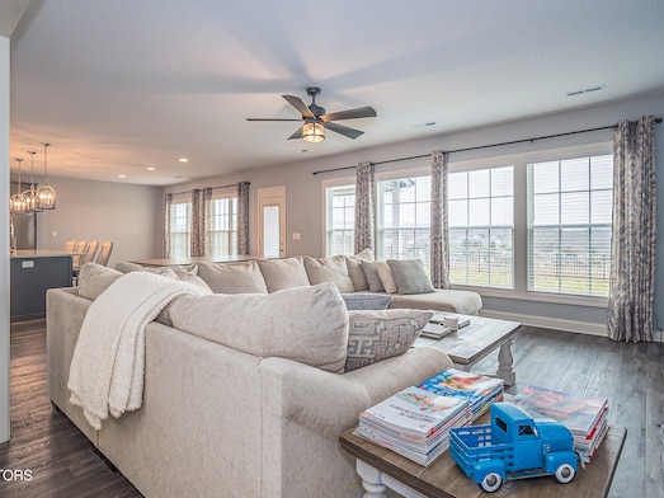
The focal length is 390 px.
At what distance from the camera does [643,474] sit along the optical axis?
1943 mm

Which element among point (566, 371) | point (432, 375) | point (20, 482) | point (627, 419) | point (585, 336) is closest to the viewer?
point (432, 375)

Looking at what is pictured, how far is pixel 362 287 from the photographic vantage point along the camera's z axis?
4.94 m

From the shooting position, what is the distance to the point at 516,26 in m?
2.85

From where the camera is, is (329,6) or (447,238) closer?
(329,6)

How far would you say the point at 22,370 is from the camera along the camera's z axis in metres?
3.39

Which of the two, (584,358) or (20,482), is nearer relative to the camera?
(20,482)

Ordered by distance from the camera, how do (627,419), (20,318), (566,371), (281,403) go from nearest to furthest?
(281,403) < (627,419) < (566,371) < (20,318)

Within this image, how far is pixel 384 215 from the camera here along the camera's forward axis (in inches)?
259

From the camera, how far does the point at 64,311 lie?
2.32 metres

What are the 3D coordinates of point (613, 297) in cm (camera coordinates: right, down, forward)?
(317, 55, 437)

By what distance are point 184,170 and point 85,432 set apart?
7.42 meters

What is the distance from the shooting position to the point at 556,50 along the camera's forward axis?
3222 millimetres

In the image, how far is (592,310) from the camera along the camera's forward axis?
462 cm

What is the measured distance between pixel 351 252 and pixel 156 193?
7120 millimetres

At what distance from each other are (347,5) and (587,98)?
3225mm

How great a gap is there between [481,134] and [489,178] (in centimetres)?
63

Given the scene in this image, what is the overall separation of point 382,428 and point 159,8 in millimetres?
2905

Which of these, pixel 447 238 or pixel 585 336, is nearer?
pixel 585 336

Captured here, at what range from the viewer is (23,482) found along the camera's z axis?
185cm

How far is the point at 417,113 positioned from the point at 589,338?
3.31 m

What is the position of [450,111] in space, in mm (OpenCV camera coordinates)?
(1442, -1683, 4759)

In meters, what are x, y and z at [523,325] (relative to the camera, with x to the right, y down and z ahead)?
(2.47, 0.99, 5.02)
